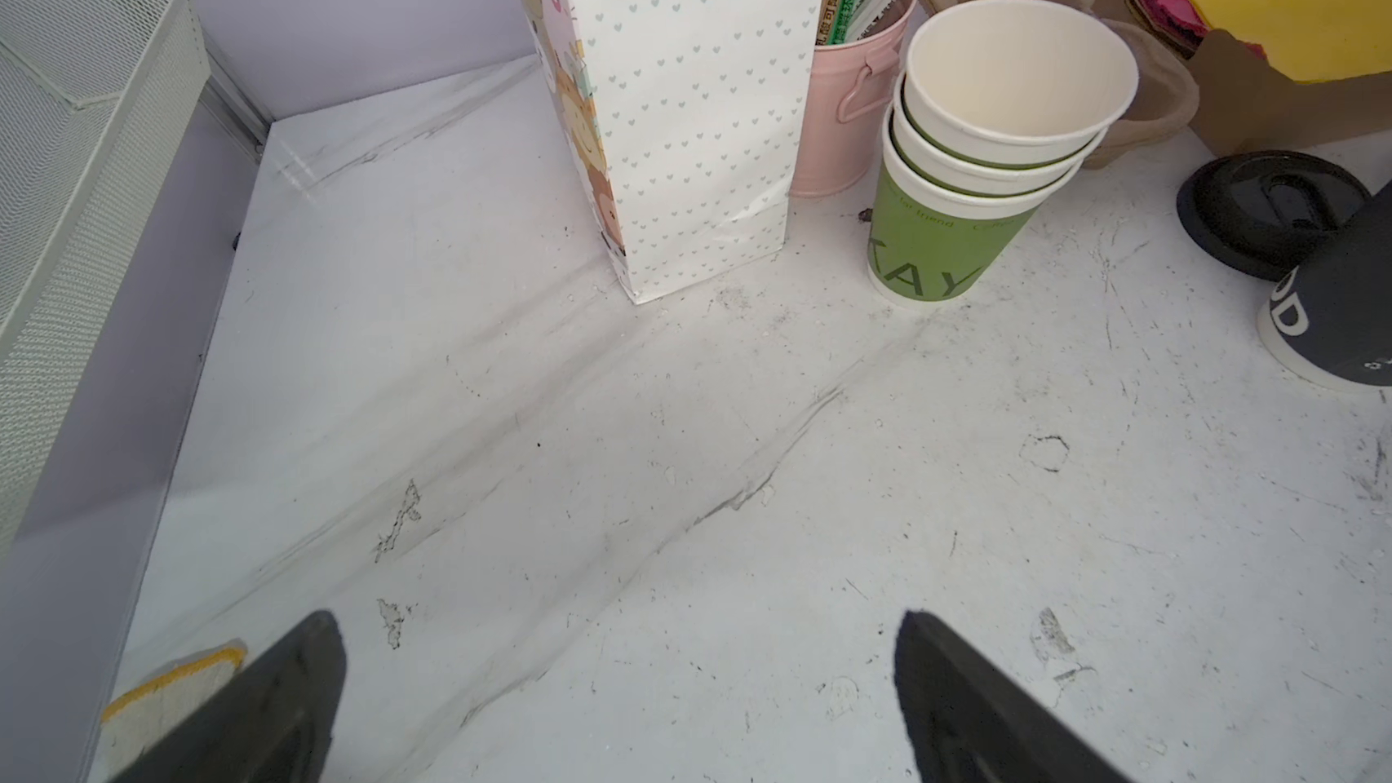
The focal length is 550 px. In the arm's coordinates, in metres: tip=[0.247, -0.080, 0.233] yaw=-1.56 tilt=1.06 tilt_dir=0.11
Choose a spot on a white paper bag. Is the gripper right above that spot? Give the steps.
White paper bag: at (686, 64)
Going straight down, the gripper lands at: (695, 697)
Gap right in the picture ≈ 0.024 m
Gap up in the picture ≈ 0.227 m
Picture right, in the arm's axes = (cos(yaw), sin(yaw)) = (cos(-1.56), sin(-1.56)) = (0.011, -1.000)
Picture up, in the arm's axes = (-sin(yaw), cos(yaw)) = (1.000, 0.011)
Move = gap right · picture right + gap up · picture up = 0.024 · (0.011, -1.000) + 0.227 · (1.000, 0.011) = (0.227, -0.022) m
New position = tip + move = (0.247, -0.080) + (0.227, -0.022) = (0.474, -0.102) m
Distance to move = √(0.227² + (-0.022)²) = 0.228 m
Lined up (within 0.02 m)? 0.228 ≥ 0.02, so no
